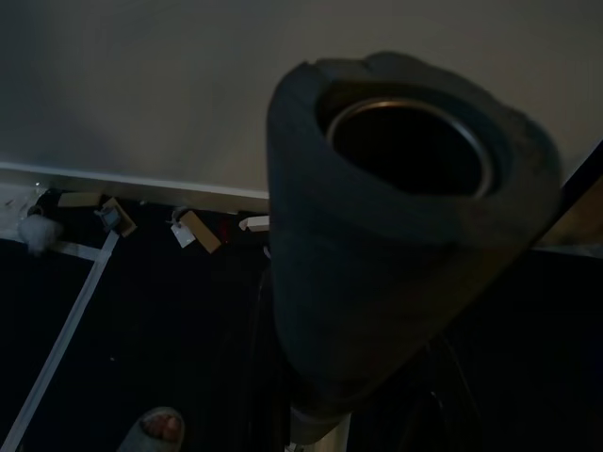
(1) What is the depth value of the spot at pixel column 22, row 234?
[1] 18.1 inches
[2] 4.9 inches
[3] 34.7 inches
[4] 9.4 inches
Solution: [3]
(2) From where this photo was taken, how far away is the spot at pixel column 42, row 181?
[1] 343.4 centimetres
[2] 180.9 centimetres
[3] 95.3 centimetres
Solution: [3]
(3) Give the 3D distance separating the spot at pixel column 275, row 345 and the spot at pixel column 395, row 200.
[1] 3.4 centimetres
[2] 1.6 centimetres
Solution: [1]
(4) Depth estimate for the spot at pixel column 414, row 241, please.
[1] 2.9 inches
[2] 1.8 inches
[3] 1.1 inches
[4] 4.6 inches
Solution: [2]
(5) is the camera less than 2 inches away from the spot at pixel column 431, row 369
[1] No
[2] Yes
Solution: [1]
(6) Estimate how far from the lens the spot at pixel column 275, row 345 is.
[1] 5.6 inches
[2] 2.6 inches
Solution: [2]
